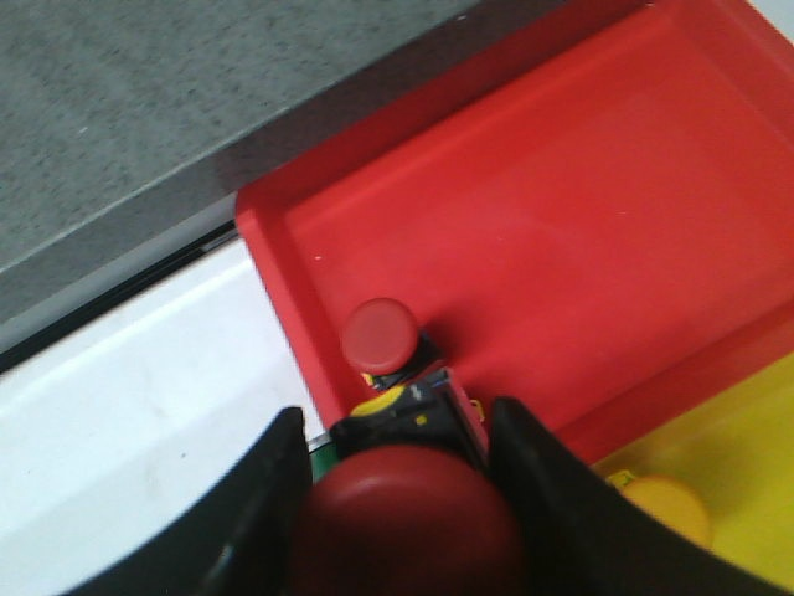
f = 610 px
the red button at (381,329) real width	37 mm
the red tray at (586,232) depth (from camera)	361 mm
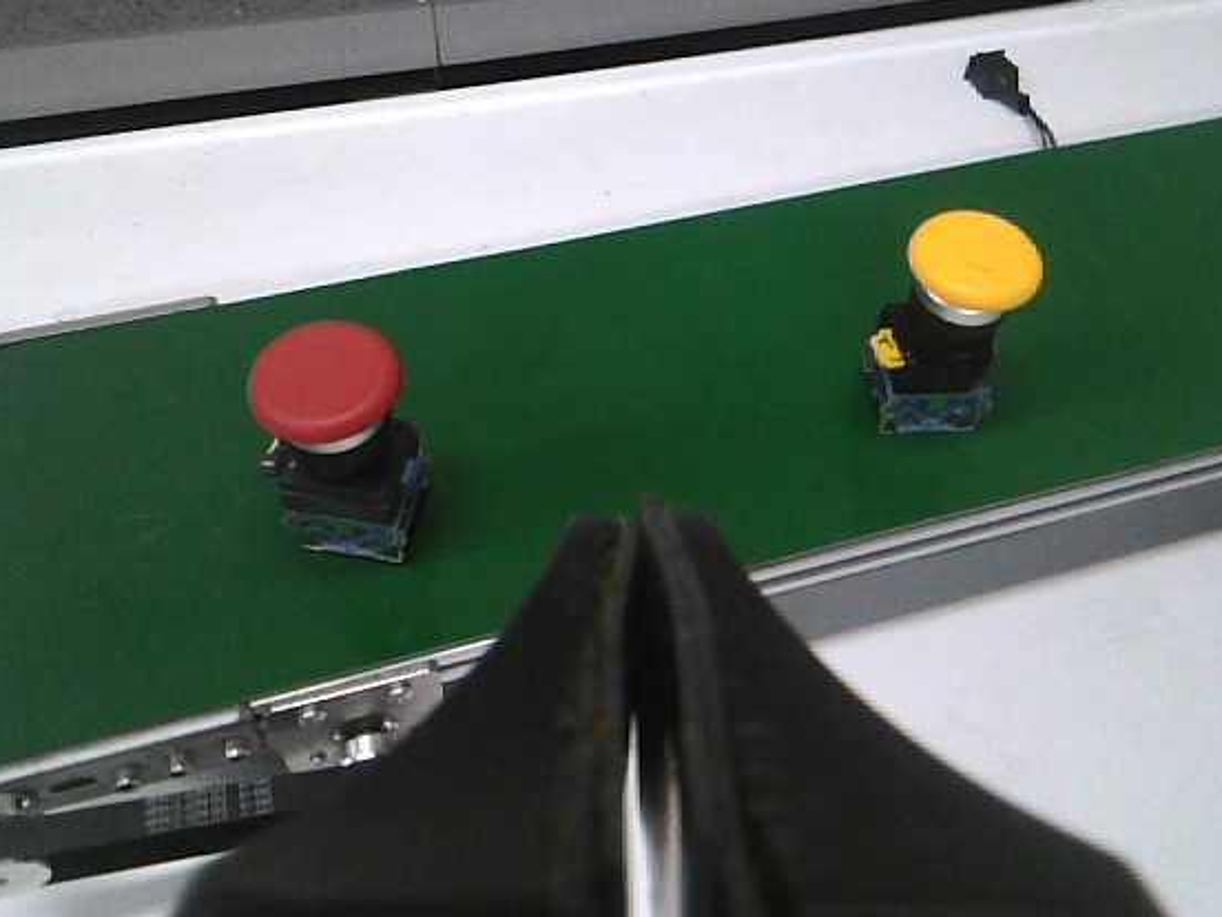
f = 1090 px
the yellow button at (970,258) real width	38 mm
the red button at (326,379) depth (from camera)	284 mm
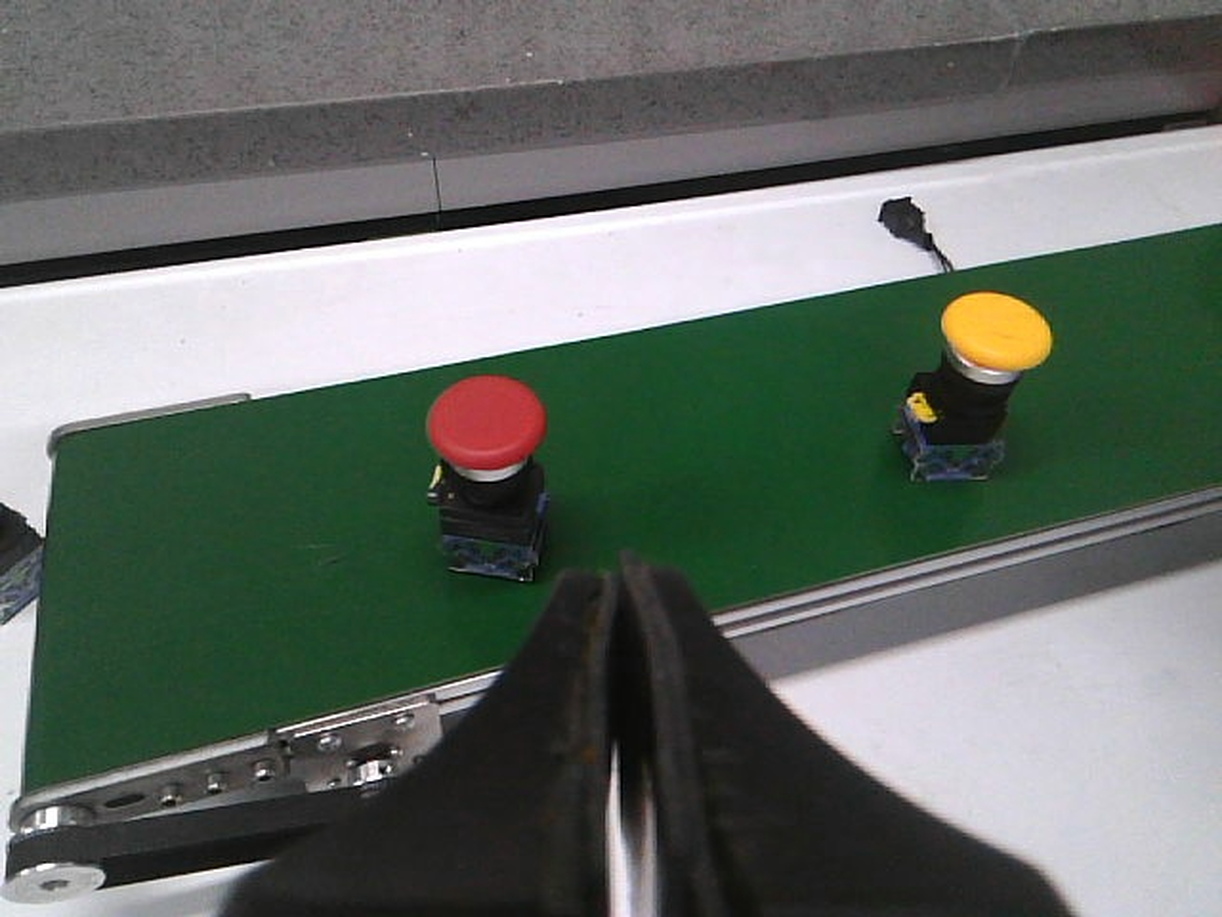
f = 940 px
the red button at (485,425) depth (from camera)	298 mm
